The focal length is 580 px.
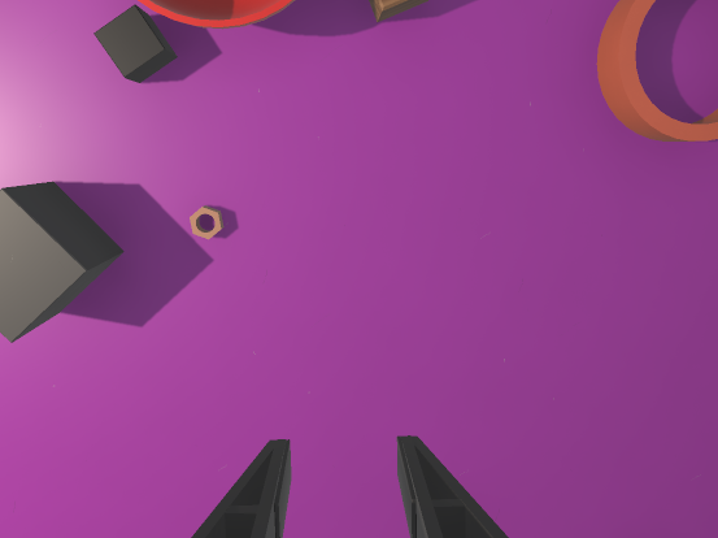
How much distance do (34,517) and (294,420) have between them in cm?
17.3

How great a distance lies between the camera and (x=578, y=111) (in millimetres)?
327

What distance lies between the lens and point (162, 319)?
336 millimetres

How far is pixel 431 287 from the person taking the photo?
34.3 cm

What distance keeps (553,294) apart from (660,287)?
0.07m

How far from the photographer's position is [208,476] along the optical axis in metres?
0.36

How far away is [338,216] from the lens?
33.1 cm

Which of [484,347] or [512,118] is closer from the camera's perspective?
[512,118]

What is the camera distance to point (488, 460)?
1.209 ft

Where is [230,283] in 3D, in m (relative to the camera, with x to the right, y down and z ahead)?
(-0.075, 0.009, 0.335)

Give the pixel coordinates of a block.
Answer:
(25, 257)

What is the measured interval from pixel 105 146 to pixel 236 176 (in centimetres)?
7.3

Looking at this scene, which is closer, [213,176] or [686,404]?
[213,176]

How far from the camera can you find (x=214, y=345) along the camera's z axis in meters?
0.34

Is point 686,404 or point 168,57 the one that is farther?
point 686,404

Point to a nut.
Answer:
(200, 229)

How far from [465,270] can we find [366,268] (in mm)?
58

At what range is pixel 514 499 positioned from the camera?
37.5 centimetres

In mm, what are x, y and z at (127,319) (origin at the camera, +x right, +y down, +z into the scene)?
(-135, 29, 335)
